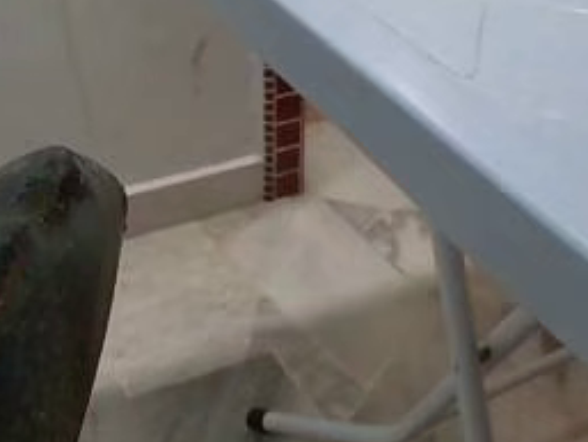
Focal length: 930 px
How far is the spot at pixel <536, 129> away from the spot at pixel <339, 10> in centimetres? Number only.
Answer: 13.3
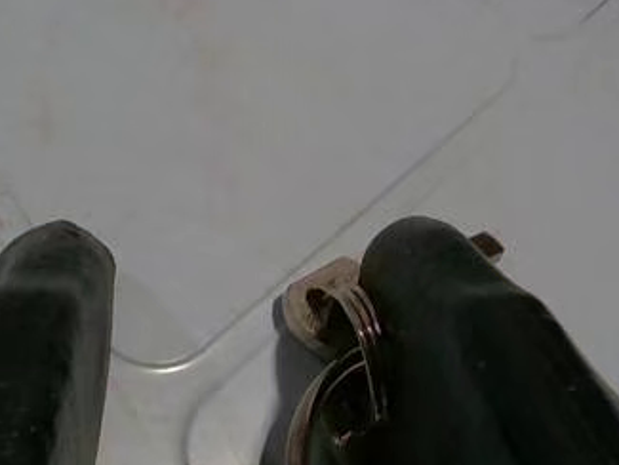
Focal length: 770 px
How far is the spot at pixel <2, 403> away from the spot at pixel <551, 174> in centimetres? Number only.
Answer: 10.9
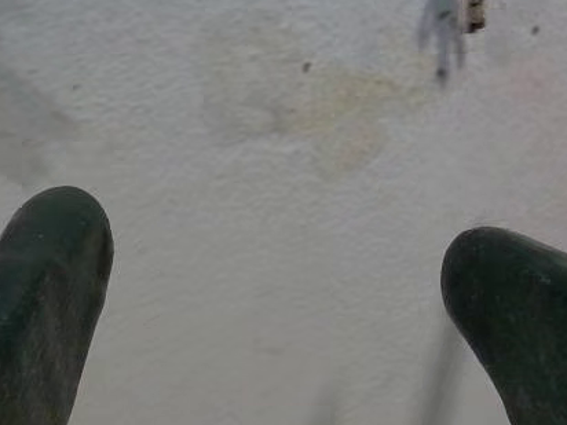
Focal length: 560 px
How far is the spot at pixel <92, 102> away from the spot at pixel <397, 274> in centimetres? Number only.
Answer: 17.7
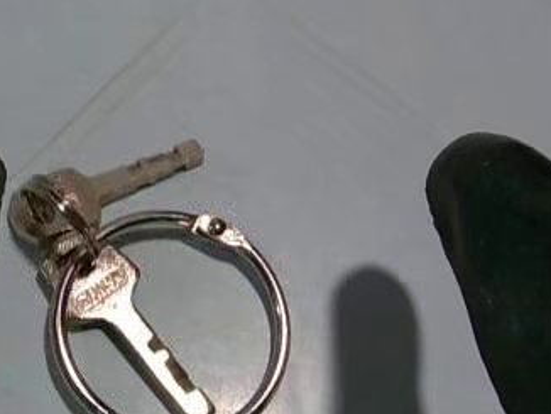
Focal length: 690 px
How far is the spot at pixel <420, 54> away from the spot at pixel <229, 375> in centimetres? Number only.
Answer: 8.8
